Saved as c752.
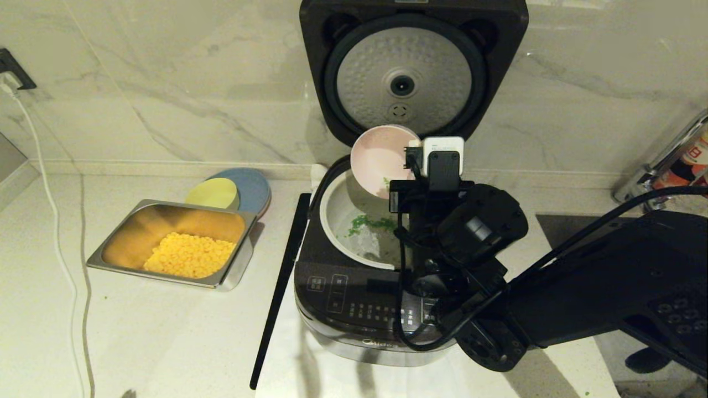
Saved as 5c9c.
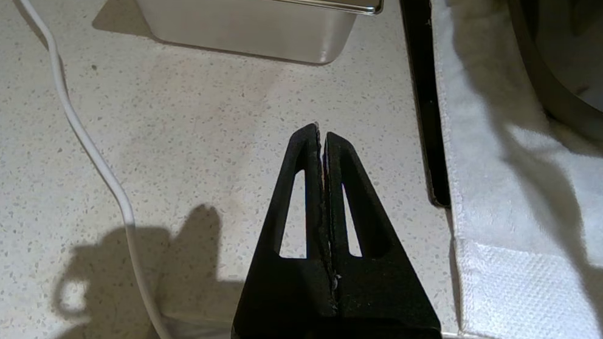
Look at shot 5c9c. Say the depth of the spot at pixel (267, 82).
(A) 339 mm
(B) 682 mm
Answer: A
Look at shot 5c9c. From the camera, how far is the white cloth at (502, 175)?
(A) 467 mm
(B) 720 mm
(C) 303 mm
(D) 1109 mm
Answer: C
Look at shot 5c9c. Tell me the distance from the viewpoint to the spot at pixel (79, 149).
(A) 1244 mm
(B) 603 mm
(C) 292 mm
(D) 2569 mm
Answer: C
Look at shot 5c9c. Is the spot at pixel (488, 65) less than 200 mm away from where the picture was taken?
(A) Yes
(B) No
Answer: B
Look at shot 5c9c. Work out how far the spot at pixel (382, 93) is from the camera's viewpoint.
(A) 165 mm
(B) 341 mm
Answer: B
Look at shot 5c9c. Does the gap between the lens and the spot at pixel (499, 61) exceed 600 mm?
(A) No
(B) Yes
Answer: A
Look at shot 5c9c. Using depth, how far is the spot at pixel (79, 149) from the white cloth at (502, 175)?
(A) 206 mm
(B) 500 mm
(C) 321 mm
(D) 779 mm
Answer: C
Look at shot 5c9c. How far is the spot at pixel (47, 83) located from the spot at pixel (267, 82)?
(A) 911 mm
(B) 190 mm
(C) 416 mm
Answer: B
